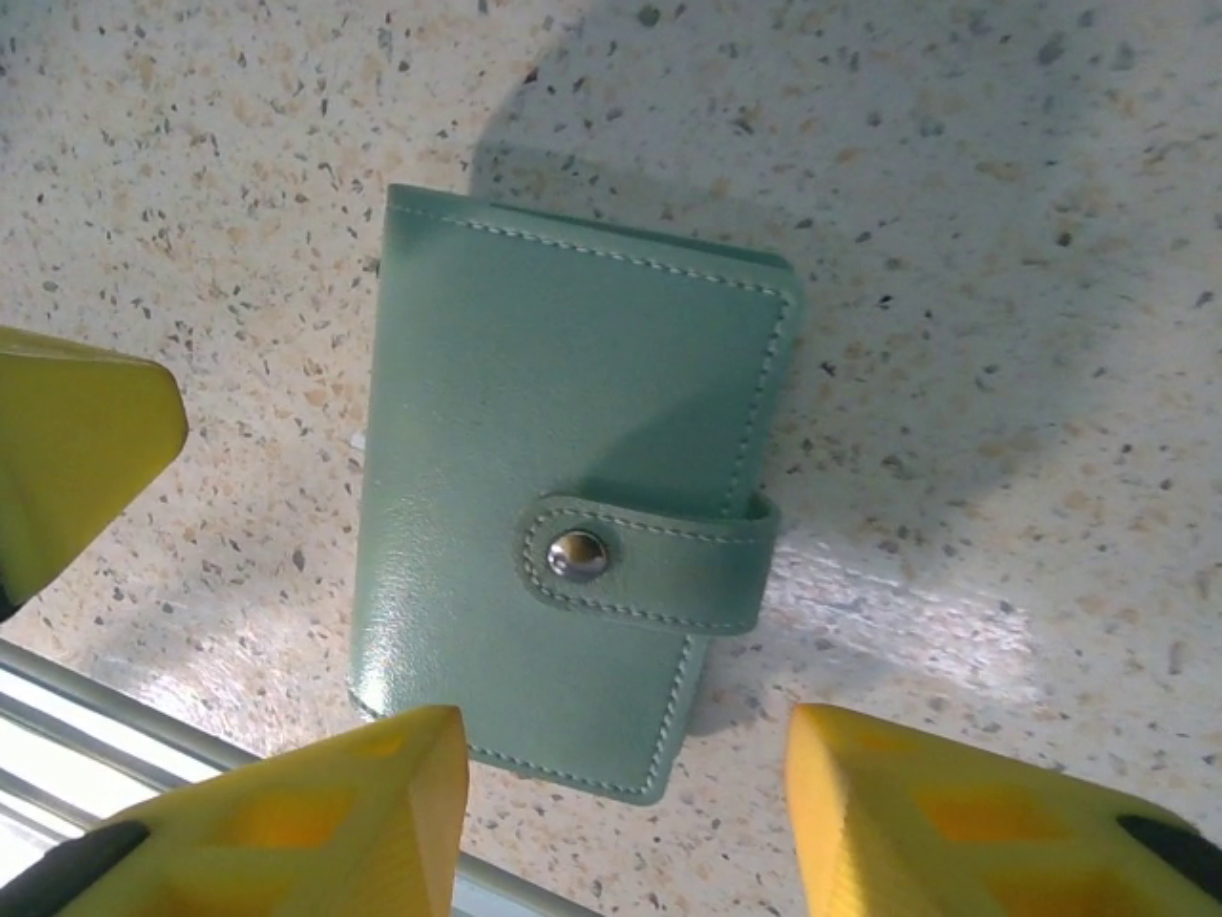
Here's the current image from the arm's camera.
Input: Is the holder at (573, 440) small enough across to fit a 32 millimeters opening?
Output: Nope
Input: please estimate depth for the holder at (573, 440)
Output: 126 millimeters
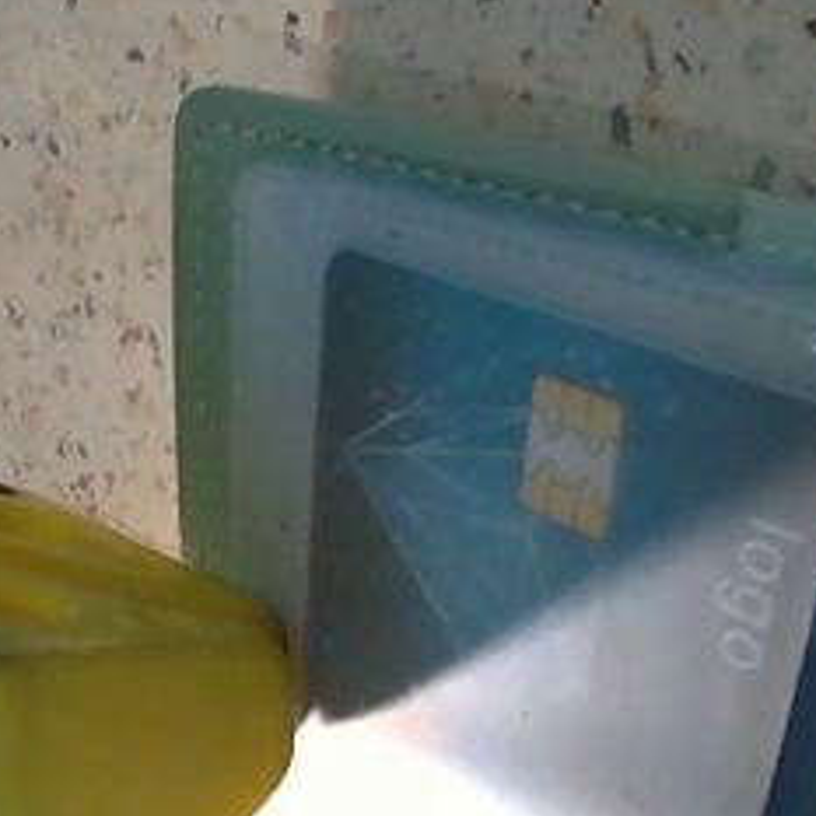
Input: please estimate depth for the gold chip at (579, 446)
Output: 104 millimeters
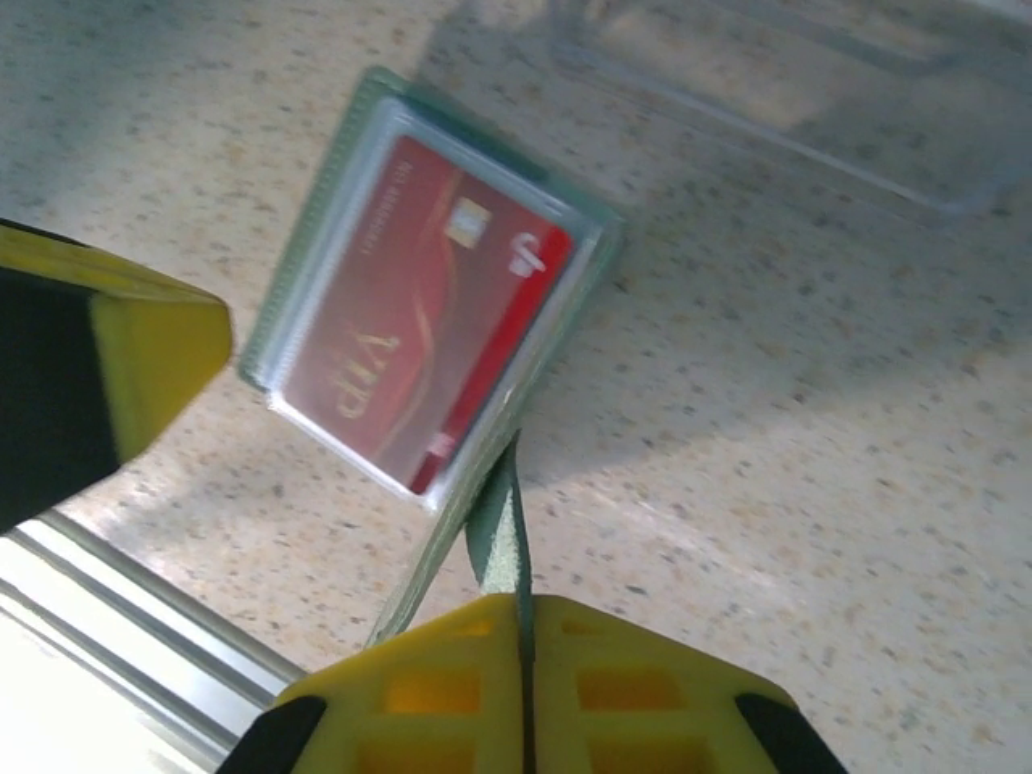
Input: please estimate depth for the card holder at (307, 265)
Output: 190 millimeters
